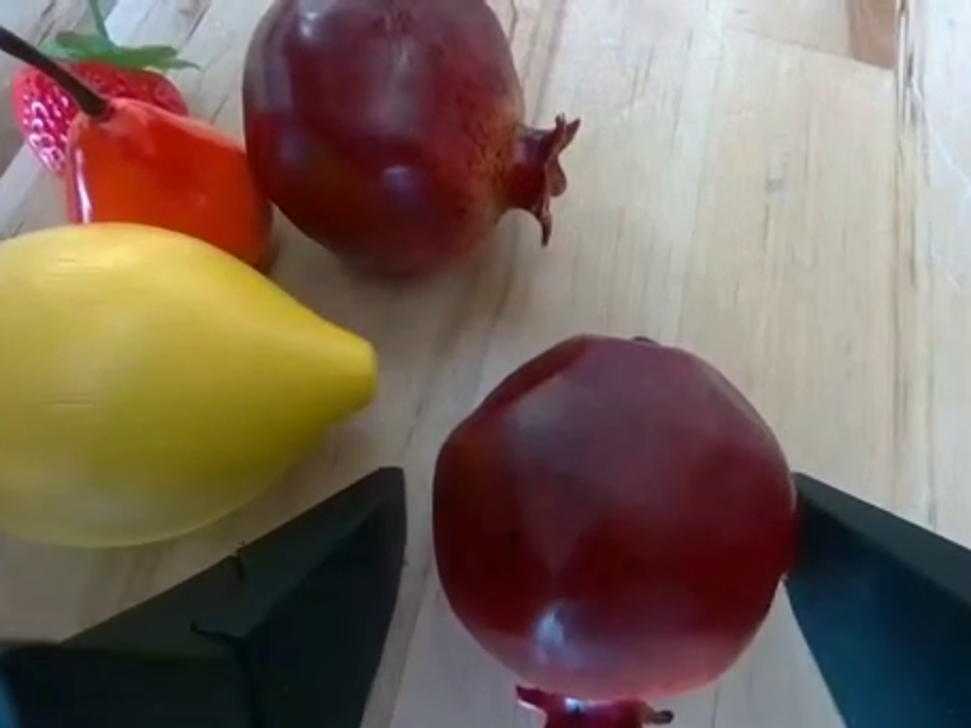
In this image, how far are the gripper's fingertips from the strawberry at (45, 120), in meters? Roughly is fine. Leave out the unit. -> 0.12
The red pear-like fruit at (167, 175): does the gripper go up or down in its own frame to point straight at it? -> up
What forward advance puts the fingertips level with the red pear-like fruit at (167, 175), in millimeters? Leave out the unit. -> 16
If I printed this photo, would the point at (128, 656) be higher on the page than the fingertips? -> No.
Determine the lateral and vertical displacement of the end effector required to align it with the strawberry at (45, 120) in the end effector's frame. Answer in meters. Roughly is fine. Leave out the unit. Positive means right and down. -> [-0.10, -0.06]
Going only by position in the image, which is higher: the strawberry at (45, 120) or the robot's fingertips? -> The strawberry at (45, 120).
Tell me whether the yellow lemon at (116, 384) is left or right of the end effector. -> left
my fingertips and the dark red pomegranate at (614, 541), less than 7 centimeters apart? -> Yes.
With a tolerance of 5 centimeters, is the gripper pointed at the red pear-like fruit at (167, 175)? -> No.
